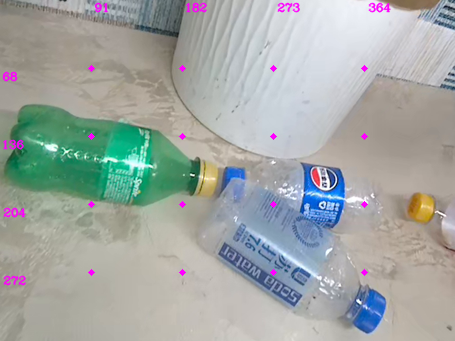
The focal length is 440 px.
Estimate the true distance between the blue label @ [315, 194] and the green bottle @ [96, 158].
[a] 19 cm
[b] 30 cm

a

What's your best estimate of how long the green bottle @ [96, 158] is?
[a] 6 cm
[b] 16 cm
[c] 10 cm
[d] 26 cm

b

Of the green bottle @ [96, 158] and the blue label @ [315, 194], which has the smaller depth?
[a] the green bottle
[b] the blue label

a

